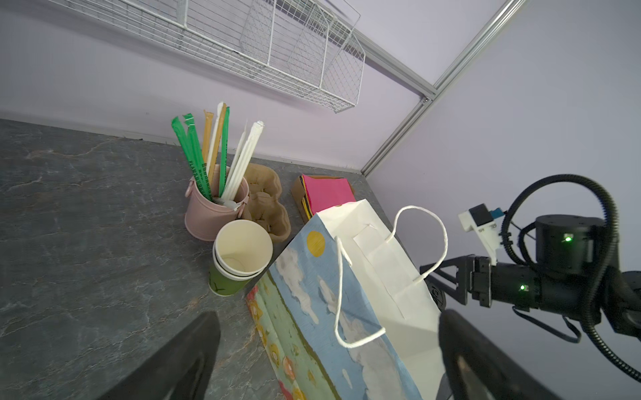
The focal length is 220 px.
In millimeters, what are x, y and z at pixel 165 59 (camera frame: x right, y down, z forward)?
(-317, -258, 448)

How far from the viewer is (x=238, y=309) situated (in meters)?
0.41

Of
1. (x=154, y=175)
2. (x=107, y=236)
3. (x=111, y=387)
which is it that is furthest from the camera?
(x=154, y=175)

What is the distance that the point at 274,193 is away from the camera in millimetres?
573

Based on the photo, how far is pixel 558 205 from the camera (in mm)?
586

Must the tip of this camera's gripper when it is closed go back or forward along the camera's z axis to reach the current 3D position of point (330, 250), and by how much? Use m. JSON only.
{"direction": "forward", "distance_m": 0.169}

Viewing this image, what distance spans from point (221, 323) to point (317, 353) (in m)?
0.19

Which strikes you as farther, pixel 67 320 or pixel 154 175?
pixel 154 175

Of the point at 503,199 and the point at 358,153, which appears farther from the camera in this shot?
the point at 358,153

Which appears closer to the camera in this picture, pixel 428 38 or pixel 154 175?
pixel 154 175

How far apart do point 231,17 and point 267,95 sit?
7.07 inches

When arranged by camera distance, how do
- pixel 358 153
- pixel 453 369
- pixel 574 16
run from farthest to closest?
1. pixel 358 153
2. pixel 574 16
3. pixel 453 369

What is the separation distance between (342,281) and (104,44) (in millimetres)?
554

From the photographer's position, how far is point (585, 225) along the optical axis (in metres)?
0.28

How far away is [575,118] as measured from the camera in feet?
1.85

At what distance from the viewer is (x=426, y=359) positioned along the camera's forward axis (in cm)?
27.4

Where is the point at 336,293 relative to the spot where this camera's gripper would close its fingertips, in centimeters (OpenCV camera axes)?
(1.5, 5.5, 16.9)

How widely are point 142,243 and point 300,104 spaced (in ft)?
1.59

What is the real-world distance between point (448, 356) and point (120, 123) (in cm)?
68.6

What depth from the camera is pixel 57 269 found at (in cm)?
31.8

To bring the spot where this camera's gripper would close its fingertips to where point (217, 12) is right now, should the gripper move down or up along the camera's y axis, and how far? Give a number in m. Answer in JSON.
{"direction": "up", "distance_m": 0.373}

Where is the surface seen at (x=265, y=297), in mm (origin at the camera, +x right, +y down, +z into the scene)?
(-99, 158, 377)

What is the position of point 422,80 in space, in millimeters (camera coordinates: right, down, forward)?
(319, -354, 732)

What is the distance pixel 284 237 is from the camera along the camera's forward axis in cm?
49.7

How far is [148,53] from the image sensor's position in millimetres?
432

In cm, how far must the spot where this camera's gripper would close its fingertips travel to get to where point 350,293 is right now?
16.7

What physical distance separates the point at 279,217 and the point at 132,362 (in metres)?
0.32
